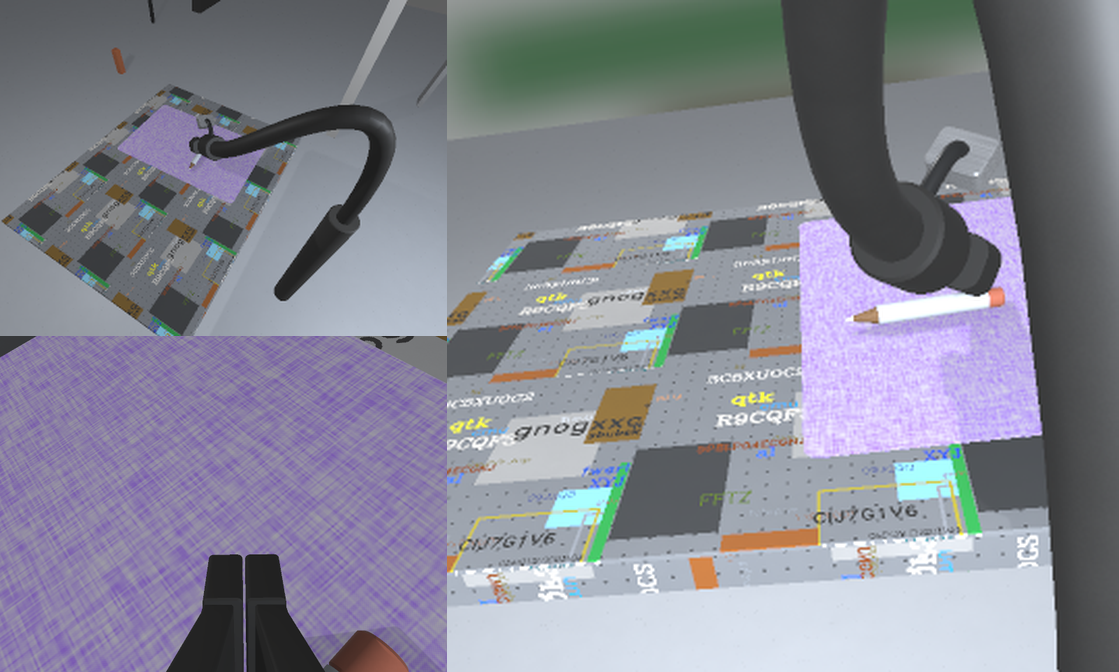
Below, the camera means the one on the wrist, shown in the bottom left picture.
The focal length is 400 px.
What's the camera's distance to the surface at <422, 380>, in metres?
The surface at <422, 380> sits 0.162 metres from the camera.

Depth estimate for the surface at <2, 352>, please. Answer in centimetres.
The surface at <2, 352> sits 24.3 centimetres from the camera.

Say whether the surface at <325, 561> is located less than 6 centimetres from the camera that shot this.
no

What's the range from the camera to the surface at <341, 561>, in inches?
The camera sees the surface at <341, 561> at a depth of 5.1 inches.

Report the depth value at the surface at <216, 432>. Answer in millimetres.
The surface at <216, 432> has a depth from the camera of 171 millimetres.

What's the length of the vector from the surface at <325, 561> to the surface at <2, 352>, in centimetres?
The real-world distance between the surface at <325, 561> and the surface at <2, 352> is approximately 23.0 centimetres.

